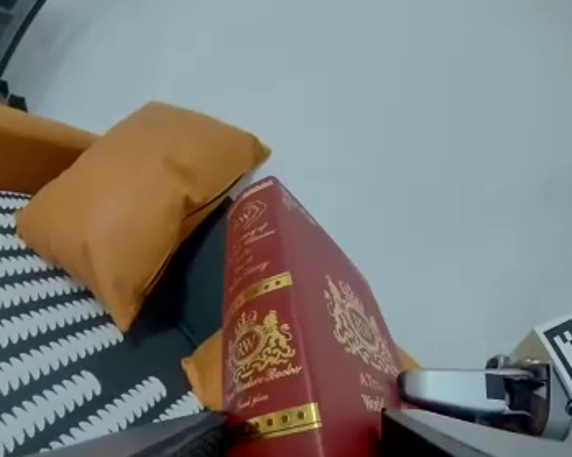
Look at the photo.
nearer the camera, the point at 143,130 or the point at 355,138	The point at 143,130
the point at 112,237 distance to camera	371 mm
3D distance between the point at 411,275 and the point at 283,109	521 mm
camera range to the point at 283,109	649 mm
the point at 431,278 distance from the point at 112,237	633 mm
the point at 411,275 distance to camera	513 mm
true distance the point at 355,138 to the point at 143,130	471 mm
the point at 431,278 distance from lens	499 mm
